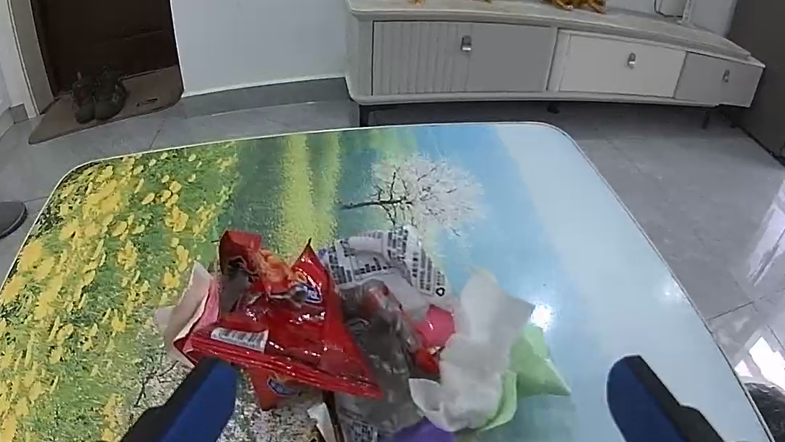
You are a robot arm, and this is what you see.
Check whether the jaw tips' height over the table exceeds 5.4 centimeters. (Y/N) Y.
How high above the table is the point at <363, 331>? About 5.0 centimeters.
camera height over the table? About 23.4 centimeters.
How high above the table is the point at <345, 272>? About 3.8 centimeters.
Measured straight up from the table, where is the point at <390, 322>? About 5.8 centimeters.
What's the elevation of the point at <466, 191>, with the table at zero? About 0.0 centimeters.
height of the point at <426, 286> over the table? About 4.8 centimeters.
